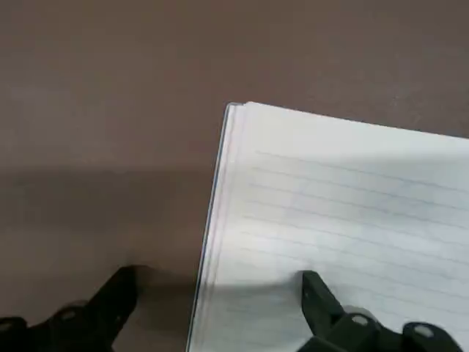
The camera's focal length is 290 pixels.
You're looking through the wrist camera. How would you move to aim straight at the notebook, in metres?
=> 0.07 m right, then 0.04 m up
